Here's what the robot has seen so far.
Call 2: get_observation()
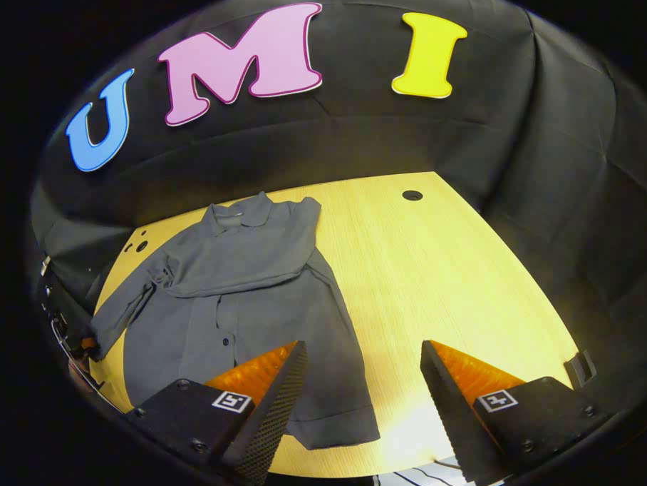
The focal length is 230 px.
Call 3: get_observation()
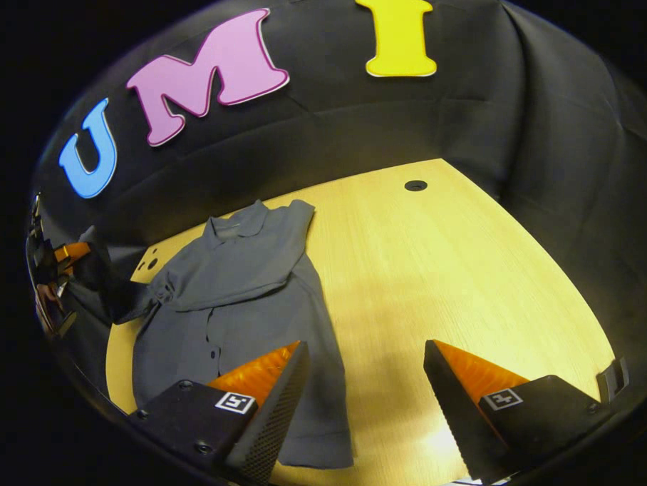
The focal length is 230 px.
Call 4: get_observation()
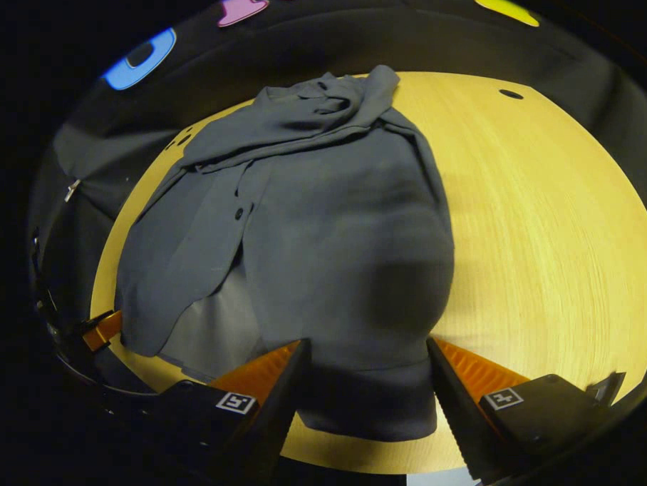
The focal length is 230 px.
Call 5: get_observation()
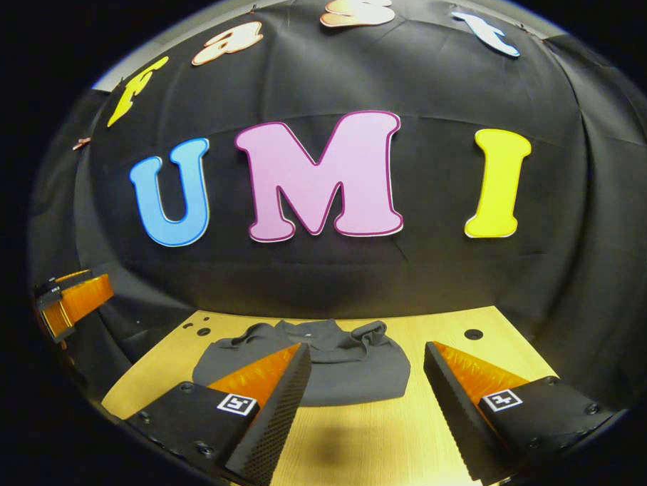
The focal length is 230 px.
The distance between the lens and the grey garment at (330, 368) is 0.466 metres.
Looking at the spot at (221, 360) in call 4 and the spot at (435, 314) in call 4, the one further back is the spot at (221, 360) in call 4.
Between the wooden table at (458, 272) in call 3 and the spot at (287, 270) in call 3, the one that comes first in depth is the wooden table at (458, 272) in call 3.
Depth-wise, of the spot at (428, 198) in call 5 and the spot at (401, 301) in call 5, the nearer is the spot at (428, 198) in call 5.
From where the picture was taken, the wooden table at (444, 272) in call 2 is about 0.361 metres away.
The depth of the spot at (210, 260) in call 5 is 0.605 metres.
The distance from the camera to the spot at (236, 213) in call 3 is 0.638 metres.
